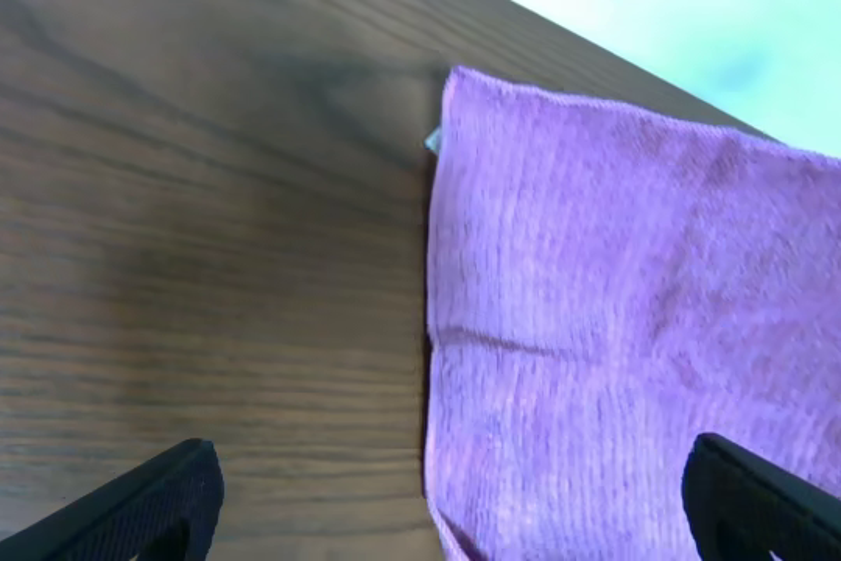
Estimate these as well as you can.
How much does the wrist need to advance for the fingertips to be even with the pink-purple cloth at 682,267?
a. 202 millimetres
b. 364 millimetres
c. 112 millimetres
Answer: a. 202 millimetres
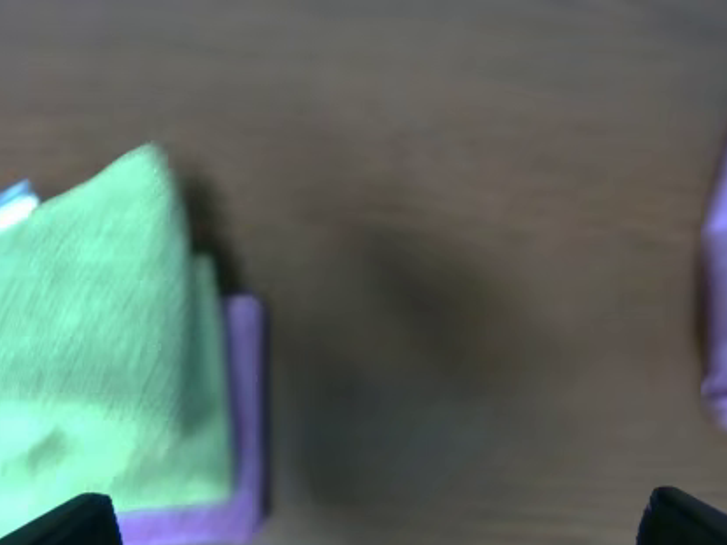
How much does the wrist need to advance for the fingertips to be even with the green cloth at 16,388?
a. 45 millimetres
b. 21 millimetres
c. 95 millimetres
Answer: c. 95 millimetres
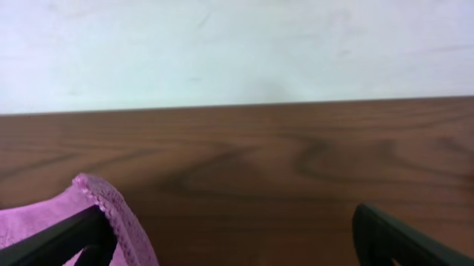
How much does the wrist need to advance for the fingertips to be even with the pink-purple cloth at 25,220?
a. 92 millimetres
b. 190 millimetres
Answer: a. 92 millimetres
